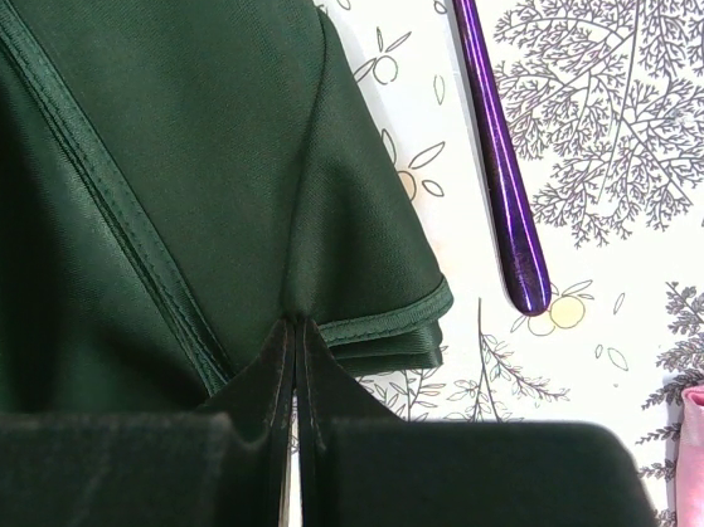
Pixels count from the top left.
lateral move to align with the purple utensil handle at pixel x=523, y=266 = right by 2.5 inches
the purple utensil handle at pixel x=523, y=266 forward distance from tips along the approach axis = 0.3 inches
